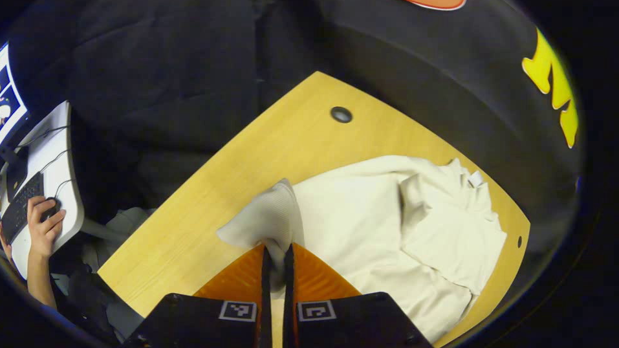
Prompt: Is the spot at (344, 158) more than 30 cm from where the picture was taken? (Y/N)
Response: Y

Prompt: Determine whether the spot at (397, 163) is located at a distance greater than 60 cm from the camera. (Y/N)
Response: N

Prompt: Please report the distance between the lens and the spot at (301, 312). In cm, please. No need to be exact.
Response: about 7 cm

